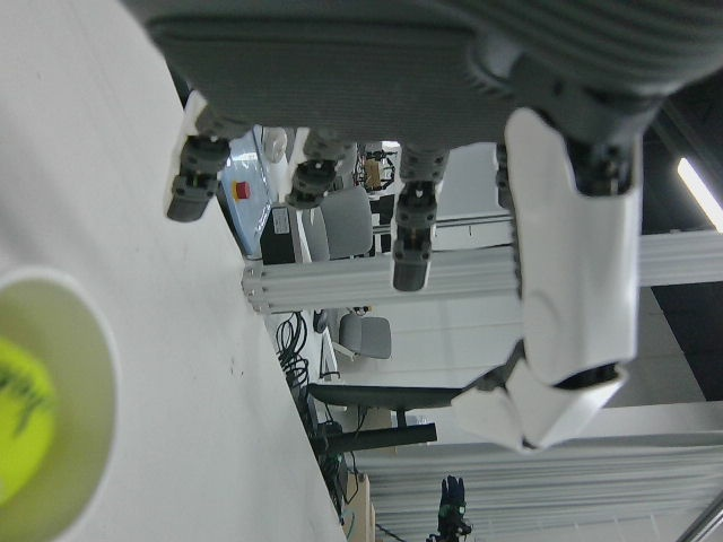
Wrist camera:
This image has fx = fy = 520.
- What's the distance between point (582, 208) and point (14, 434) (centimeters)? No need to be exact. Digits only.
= 21
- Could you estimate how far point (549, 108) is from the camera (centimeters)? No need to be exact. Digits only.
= 7
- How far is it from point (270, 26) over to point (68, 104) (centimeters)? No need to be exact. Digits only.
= 33
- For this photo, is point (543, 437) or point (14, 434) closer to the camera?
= point (543, 437)
